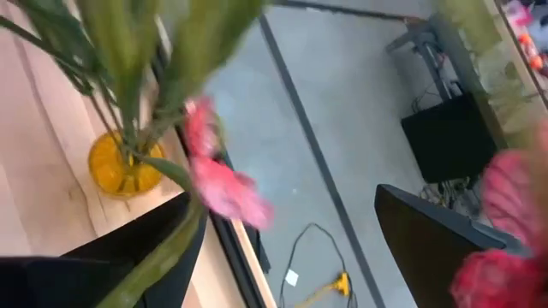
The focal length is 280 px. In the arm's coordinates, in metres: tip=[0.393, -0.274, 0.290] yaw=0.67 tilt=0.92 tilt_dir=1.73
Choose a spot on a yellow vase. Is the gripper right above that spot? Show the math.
Yellow vase: pixel (124, 180)
Going straight down, the gripper lands at: (153, 246)
Gap right in the picture: about -0.051 m
Gap up in the picture: about 0.057 m
Picture right, in the arm's axes = (cos(yaw), sin(yaw)) = (cos(0.67), sin(0.67)) = (0.784, 0.621)
Picture up, in the arm's axes = (-sin(yaw), cos(yaw)) = (-0.621, 0.784)
Move = gap right * picture right + gap up * picture up = -0.051 * (0.784, 0.621) + 0.057 * (-0.621, 0.784) = (-0.075, 0.013) m
Goal = tip + move = (0.393, -0.274) + (-0.075, 0.013) = (0.318, -0.261) m
Length of the move = sqrt((-0.075)^2 + 0.013^2) = 0.076 m
Lined up (within 0.02 m)? 0.076 >= 0.02, so no
